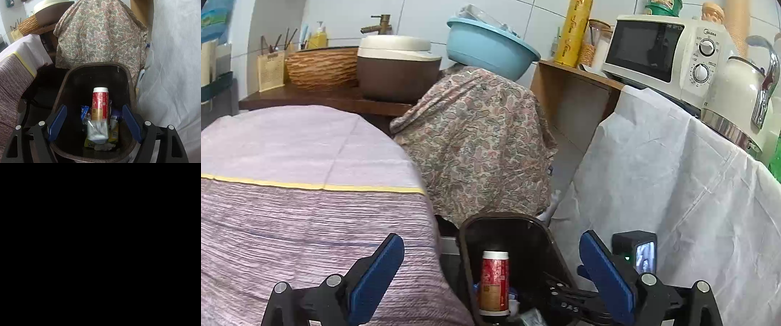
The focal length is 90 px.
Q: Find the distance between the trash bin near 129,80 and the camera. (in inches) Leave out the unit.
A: 9
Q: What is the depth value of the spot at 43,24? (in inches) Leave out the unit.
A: 16
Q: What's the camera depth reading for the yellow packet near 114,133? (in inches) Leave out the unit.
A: 13
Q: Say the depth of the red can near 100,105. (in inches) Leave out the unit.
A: 13
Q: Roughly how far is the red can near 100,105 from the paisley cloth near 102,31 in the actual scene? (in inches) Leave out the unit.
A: 14
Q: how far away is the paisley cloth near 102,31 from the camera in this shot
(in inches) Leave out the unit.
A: 16
